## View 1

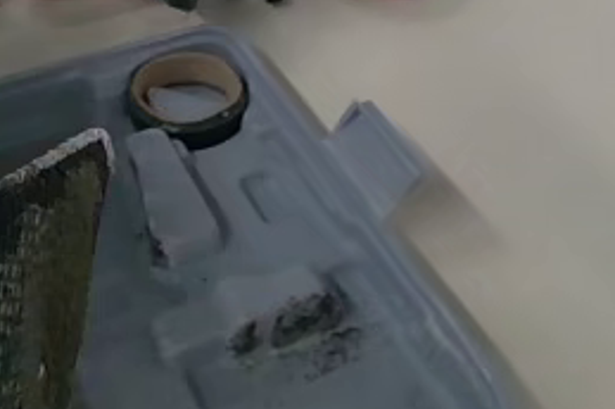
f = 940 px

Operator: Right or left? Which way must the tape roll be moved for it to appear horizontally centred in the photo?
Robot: Right
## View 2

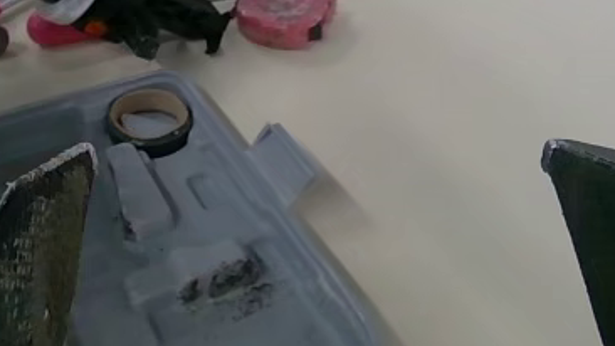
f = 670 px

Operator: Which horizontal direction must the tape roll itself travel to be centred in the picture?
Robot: Right
